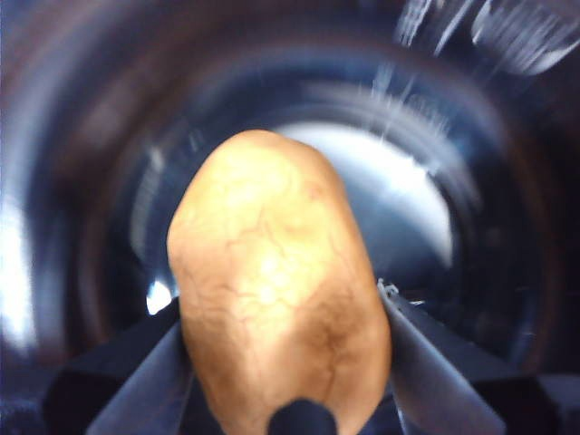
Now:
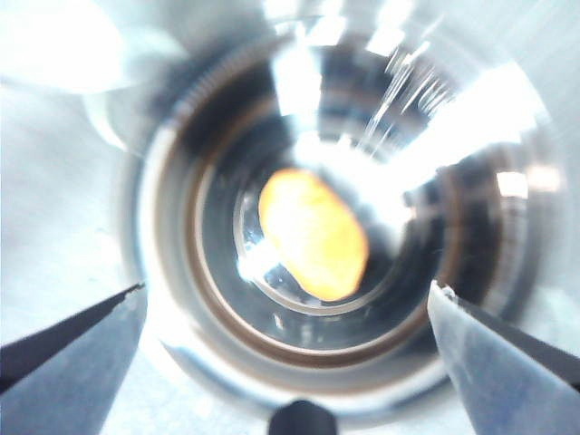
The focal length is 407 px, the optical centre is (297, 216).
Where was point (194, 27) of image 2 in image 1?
out of view
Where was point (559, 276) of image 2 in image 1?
out of view
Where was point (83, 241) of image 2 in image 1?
out of view
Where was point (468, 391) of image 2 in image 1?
on the gripper
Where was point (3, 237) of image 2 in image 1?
out of view
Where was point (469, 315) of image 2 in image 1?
on the gripper
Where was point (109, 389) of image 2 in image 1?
on the gripper
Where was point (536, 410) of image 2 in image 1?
on the gripper
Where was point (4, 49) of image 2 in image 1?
out of view
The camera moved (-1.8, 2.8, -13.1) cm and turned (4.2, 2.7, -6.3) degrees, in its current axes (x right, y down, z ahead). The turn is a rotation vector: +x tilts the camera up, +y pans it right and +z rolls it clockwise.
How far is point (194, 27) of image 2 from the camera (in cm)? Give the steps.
In image 1: out of view, so can't triangulate
Depth: about 35.7 cm
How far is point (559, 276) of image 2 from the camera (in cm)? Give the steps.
In image 1: out of view, so can't triangulate
Depth: about 34.5 cm
